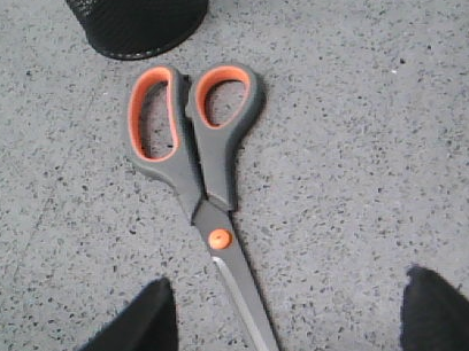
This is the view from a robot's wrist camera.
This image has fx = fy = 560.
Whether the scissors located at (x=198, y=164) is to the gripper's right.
no
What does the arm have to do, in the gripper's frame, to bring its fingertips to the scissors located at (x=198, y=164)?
0.047 m to the left / 0.031 m down / 0.171 m forward
